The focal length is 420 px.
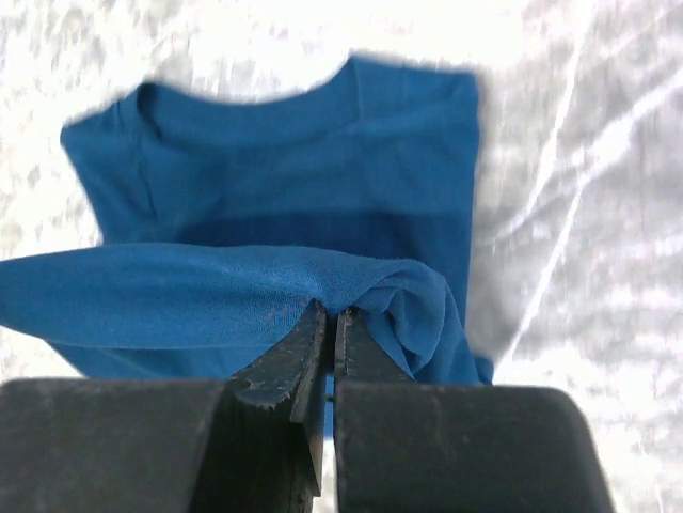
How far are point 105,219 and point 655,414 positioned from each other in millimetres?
364

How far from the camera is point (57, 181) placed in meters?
0.302

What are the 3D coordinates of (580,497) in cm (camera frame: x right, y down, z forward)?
(1.6, 1.7, 2.9)

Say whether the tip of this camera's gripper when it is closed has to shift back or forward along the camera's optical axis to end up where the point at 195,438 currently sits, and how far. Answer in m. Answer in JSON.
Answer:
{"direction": "back", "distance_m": 0.117}

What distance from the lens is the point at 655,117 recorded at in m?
0.193

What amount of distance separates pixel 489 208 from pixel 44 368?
0.393 m

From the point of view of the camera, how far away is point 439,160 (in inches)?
8.73

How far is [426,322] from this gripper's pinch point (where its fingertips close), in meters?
0.036

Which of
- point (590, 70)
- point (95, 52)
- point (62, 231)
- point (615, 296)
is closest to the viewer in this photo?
point (590, 70)

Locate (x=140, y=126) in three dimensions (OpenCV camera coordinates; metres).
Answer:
(-0.132, -0.080, 0.262)

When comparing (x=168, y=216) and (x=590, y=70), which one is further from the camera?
(x=168, y=216)

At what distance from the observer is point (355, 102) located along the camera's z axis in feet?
0.738

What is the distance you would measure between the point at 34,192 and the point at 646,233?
1.313 ft

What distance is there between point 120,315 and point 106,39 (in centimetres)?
19.4

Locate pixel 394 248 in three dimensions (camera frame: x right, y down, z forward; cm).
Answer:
(2.5, -0.3, 23.9)

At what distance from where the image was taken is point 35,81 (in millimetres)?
282

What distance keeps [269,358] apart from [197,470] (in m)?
0.059

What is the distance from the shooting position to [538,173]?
214 millimetres

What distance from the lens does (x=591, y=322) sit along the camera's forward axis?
0.228 metres

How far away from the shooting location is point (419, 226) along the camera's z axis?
0.759 ft

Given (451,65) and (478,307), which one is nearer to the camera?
(451,65)

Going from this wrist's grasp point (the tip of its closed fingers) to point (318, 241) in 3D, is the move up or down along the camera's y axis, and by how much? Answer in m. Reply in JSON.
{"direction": "up", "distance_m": 0.026}

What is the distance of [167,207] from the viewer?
0.275m

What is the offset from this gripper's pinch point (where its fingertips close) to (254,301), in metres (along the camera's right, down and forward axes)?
(-0.029, -0.001, 0.002)

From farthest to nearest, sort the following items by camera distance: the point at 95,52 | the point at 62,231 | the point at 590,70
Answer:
the point at 62,231
the point at 95,52
the point at 590,70

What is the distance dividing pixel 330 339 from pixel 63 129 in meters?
0.274

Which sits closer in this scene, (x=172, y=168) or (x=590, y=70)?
(x=590, y=70)
